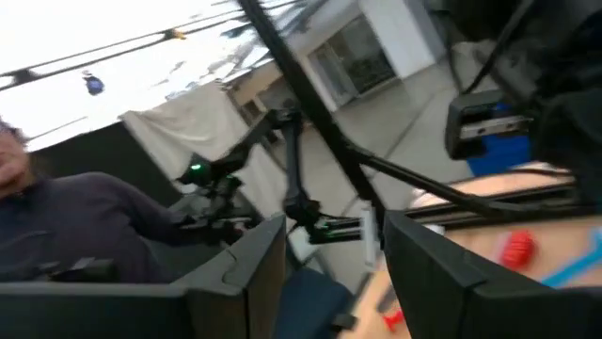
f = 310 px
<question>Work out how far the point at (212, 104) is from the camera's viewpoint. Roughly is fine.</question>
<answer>2.6 m</answer>
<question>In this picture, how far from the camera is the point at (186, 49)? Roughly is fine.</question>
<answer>3.4 m</answer>
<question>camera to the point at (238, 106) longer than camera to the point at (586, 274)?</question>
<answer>yes</answer>
